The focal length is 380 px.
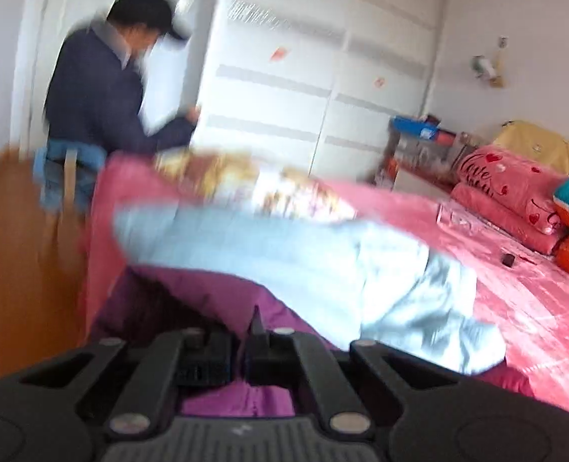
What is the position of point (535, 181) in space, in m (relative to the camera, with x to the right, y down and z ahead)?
(1.149, -0.214, 1.418)

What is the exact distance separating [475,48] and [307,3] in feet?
3.731

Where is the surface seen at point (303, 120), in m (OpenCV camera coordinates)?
(0.125, -0.669, 2.218)

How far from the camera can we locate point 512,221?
1419mm

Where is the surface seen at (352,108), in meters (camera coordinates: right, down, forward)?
(0.453, -0.783, 2.307)

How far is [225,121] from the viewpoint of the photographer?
203.5 centimetres

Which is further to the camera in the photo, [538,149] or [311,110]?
[311,110]

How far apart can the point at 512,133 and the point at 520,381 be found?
2.026 m

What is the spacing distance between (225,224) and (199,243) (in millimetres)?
46

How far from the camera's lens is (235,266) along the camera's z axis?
0.310 metres

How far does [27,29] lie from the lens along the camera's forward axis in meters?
1.528

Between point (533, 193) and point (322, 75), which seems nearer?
point (533, 193)

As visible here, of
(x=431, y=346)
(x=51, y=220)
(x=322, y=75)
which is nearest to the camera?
(x=431, y=346)

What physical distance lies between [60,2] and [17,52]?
1.253 ft

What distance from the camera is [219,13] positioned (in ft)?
5.566

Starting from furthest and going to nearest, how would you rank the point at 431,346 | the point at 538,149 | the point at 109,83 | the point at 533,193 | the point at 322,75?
the point at 322,75
the point at 538,149
the point at 533,193
the point at 109,83
the point at 431,346

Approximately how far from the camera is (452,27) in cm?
212.4

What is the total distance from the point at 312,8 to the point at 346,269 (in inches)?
78.10

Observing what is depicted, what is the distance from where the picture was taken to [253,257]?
0.329 m

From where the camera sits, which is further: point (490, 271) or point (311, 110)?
point (311, 110)

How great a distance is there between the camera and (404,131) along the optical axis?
7.802 ft

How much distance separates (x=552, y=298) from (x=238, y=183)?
93.2 centimetres

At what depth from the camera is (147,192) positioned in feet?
2.536
